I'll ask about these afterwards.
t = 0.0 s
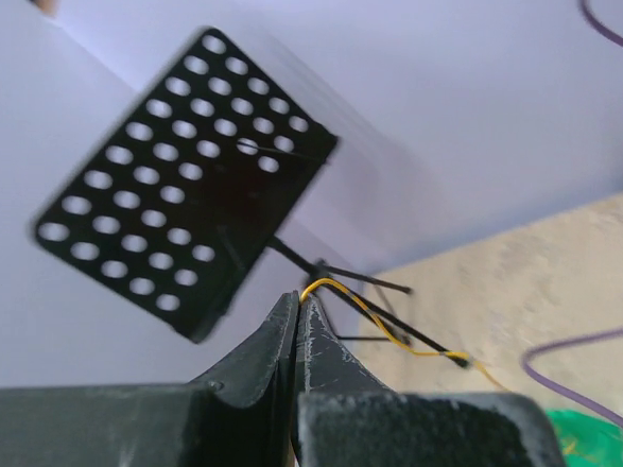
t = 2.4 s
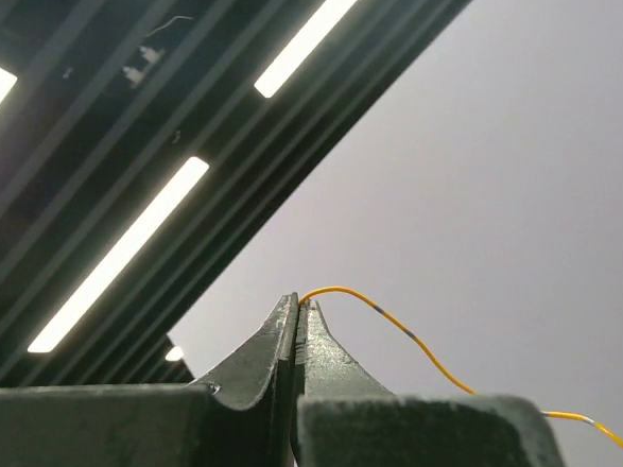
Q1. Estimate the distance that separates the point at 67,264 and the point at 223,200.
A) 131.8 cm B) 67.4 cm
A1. B

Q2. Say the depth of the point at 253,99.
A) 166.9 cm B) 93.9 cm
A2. A

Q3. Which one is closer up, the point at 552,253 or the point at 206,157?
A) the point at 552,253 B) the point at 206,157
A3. A

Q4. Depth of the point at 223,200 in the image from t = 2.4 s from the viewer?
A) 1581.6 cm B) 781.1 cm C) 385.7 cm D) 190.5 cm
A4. D

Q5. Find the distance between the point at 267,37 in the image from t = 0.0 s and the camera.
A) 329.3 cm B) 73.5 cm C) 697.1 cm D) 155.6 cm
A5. B

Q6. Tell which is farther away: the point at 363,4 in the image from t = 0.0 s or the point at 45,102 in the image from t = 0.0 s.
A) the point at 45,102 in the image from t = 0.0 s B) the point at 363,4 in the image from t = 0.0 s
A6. A

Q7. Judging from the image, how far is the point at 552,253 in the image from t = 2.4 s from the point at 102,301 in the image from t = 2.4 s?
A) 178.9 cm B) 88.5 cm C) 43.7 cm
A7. A

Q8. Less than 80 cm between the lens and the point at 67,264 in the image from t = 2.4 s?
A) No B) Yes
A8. A

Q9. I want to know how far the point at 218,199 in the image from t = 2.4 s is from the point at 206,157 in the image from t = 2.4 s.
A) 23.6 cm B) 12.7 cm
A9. A

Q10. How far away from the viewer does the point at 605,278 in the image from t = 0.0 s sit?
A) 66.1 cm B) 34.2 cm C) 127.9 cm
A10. A

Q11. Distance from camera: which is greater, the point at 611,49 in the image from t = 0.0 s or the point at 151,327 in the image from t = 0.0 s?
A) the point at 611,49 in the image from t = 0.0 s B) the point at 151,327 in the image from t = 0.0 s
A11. B

